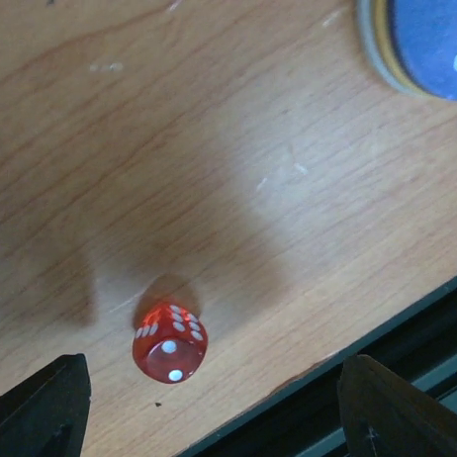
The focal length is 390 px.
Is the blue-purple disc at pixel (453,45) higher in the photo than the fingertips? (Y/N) Y.
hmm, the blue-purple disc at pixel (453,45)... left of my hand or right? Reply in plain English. The blue-purple disc at pixel (453,45) lies to the gripper's right.
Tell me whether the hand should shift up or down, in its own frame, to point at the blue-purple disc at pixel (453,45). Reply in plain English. To aim directly at the blue-purple disc at pixel (453,45), the end effector must shift, in its own frame, up.
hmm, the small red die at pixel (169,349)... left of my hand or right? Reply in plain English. The small red die at pixel (169,349) lies to the gripper's left.
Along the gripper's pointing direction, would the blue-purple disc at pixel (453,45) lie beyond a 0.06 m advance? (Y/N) N
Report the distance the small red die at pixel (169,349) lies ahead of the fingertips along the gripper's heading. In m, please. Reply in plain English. For the fingertips to be even with the small red die at pixel (169,349), the arm must advance 0.007 m.
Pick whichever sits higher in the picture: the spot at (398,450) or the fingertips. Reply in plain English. The fingertips are higher in the picture.
